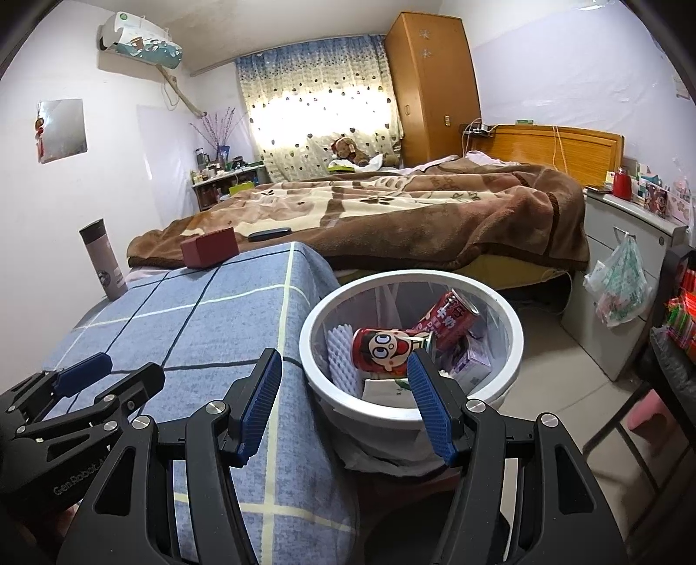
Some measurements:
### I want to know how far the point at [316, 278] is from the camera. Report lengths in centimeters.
57.0

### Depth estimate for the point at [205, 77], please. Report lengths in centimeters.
193.9

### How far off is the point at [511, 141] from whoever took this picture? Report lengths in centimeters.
128.7

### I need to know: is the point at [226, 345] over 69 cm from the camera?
no

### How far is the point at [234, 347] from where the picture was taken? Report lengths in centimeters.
28.3

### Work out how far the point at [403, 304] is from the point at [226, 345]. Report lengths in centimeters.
24.3

